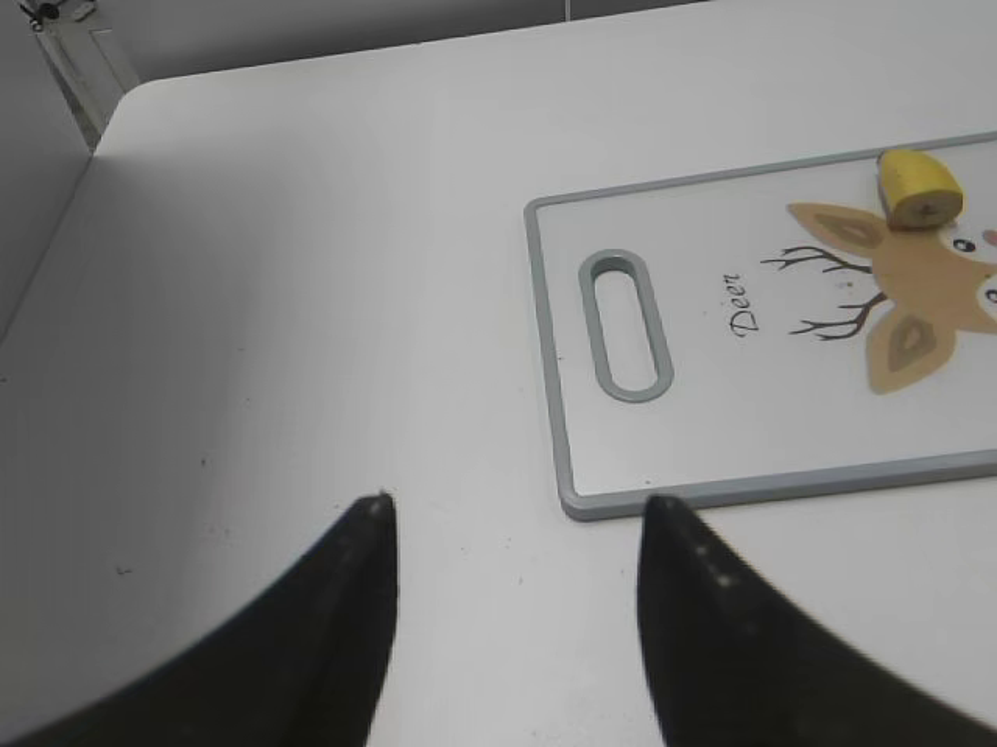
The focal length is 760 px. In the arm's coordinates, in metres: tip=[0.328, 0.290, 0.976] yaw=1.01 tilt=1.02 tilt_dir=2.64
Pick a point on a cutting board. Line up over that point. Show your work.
Cutting board: at (795, 349)
Spot straight below the gripper: below the picture
Gap right in the picture: about 0.129 m
Gap up in the picture: about 0.197 m
Picture right, in the arm's axes = (cos(yaw), sin(yaw)) = (cos(1.01), sin(1.01)) = (0.532, 0.847)
Picture up, in the arm's axes = (-sin(yaw), cos(yaw)) = (-0.847, 0.532)
Move = gap right * picture right + gap up * picture up = 0.129 * (0.532, 0.847) + 0.197 * (-0.847, 0.532) = (-0.098, 0.214) m
Target = tip + move = (0.328, 0.290) + (-0.098, 0.214) = (0.230, 0.504) m
Length of the move = sqrt((-0.098)^2 + 0.214^2) = 0.235 m
Lined up to begin with (within 0.02 m)? 0.235 >= 0.02, so no
